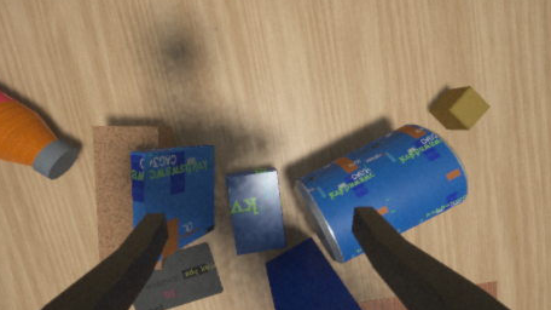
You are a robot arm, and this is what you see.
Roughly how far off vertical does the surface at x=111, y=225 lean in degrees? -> 90
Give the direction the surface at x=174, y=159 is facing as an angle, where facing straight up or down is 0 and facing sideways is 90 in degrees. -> 58
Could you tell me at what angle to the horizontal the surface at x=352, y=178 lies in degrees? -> 50
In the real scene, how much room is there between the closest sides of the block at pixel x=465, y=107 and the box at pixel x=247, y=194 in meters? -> 0.155
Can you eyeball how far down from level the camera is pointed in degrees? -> 79
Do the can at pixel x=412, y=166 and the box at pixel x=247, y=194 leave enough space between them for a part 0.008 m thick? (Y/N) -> Y
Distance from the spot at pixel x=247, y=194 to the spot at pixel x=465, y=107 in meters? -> 0.202
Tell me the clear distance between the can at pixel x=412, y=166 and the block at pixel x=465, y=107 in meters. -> 0.038
